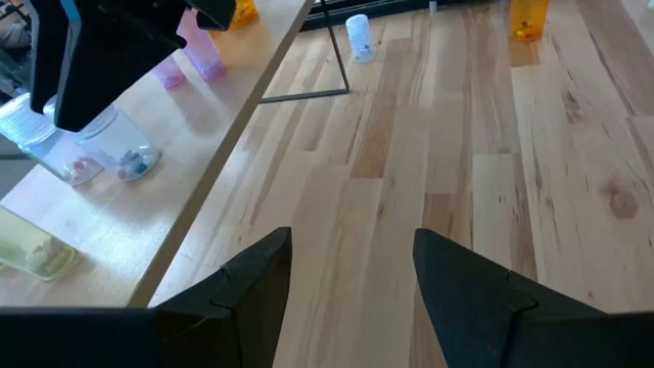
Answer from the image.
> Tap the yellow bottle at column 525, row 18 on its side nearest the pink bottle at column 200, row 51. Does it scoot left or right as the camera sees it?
right
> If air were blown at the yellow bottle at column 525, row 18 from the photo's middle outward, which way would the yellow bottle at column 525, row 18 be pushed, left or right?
right
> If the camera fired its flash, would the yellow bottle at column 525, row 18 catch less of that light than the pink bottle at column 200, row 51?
yes
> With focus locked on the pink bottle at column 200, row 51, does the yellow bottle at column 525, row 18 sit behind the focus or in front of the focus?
behind the focus
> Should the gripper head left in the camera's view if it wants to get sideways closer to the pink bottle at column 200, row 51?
yes
